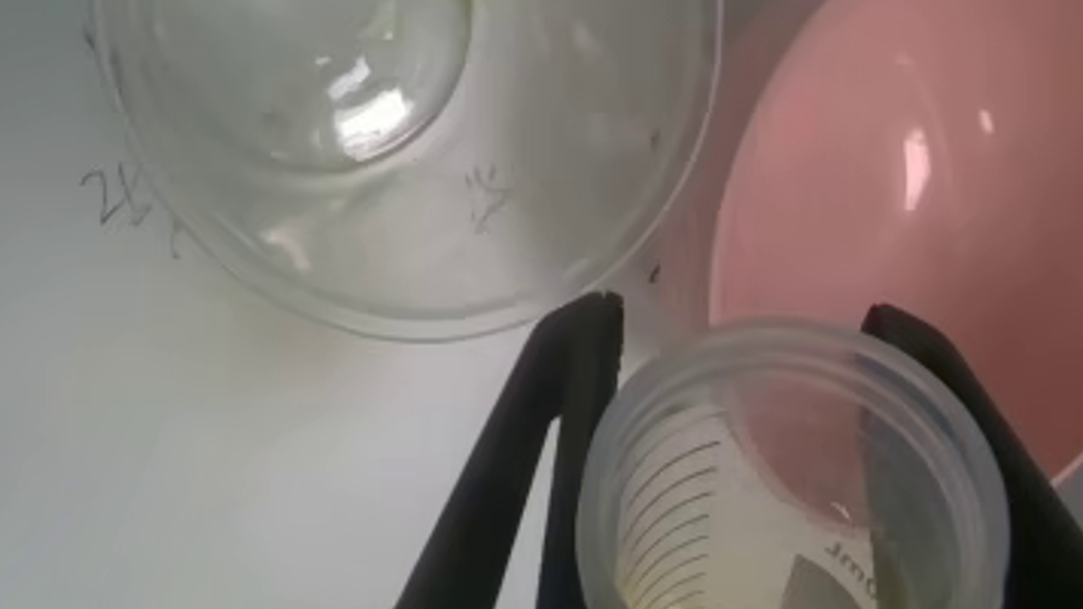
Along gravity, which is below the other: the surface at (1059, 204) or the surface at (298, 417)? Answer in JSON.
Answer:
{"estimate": "surface at (298, 417)"}
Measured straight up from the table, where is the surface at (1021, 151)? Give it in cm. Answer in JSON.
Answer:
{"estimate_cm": 3.3}
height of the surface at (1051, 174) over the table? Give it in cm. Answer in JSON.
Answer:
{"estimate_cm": 3.9}
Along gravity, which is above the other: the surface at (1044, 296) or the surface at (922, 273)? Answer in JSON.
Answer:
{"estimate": "surface at (1044, 296)"}
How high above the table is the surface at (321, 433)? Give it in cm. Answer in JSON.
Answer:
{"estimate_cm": 0.0}
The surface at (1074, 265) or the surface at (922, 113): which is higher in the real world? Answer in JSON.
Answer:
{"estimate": "surface at (1074, 265)"}
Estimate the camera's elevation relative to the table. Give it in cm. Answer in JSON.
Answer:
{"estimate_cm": 23.5}
